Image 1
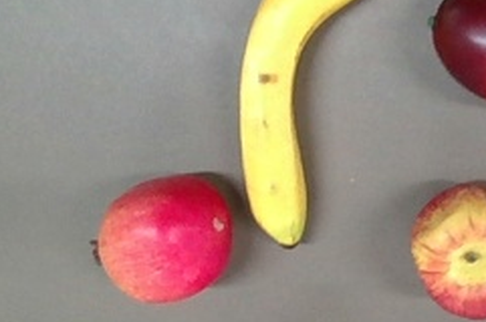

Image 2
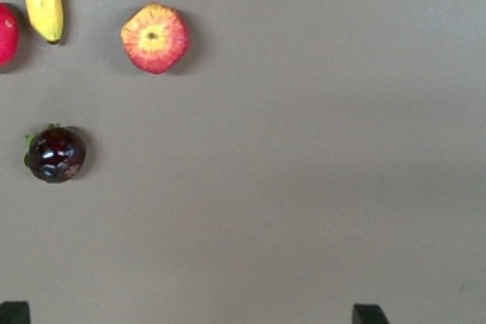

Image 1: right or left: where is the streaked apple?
Right.
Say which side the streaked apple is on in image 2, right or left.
Left.
